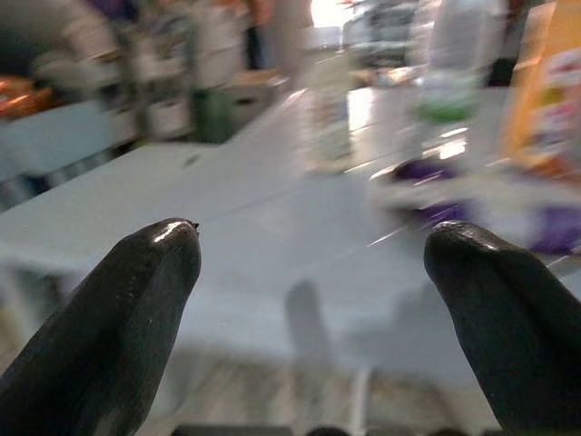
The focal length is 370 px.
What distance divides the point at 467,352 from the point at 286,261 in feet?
0.596

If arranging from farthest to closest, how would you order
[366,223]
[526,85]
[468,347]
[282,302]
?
[526,85]
[366,223]
[282,302]
[468,347]

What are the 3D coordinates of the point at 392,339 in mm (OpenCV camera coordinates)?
(59, 72, 216)

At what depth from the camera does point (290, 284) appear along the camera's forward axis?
0.238 meters

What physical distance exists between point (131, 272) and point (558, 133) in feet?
1.394

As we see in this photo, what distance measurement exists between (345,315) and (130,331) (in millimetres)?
172

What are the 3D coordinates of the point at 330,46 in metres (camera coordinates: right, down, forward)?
(0.037, -0.162, 0.353)

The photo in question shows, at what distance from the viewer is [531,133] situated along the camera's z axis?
0.370m

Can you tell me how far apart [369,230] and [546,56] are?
0.807 feet

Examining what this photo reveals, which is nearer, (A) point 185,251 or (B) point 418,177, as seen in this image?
(A) point 185,251

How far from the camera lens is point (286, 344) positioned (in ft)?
0.776

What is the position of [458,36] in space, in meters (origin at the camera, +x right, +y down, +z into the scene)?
(0.156, -0.167, 0.342)

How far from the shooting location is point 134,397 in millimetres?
66

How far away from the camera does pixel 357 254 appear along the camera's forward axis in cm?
26.2

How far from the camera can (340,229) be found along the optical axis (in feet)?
0.964

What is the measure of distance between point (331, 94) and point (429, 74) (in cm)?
9.9

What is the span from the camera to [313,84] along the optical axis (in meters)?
0.370

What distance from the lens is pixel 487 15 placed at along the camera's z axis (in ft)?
1.106

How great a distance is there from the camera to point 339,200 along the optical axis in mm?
343

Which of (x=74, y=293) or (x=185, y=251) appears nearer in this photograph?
(x=74, y=293)

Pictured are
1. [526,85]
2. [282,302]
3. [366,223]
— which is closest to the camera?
[282,302]

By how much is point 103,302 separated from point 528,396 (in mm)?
75

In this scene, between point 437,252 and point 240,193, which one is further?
point 240,193
